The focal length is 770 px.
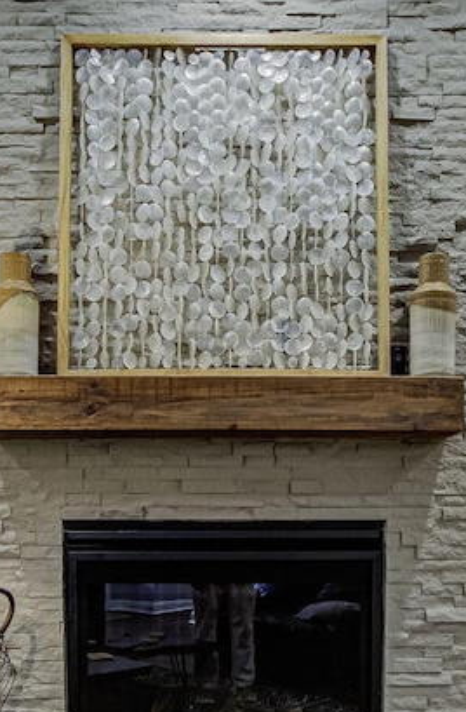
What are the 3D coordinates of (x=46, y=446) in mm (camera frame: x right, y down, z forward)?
(-555, 279, 2292)

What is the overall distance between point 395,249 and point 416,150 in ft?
0.95

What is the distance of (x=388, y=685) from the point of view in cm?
216

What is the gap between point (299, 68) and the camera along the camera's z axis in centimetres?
249

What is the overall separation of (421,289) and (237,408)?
0.61m

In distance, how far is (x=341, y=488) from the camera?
2.27 meters

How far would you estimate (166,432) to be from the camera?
2.12m

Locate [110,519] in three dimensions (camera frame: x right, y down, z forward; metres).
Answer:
(-0.36, 0.49, 2.24)

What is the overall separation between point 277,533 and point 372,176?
1.06 meters

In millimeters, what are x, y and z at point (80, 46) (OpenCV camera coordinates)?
(-440, -850, 2511)

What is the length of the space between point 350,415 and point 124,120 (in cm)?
108

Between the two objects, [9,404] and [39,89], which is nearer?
[9,404]

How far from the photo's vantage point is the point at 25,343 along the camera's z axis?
2208 millimetres

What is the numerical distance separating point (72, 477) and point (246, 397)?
1.92ft

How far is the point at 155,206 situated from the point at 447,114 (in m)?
0.91

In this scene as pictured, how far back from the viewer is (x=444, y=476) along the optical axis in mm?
2282

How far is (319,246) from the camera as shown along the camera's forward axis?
2.36 m

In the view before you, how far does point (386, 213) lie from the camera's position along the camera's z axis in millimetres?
2358

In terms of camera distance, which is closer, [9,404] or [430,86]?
[9,404]

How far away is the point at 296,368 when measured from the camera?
2.26 metres
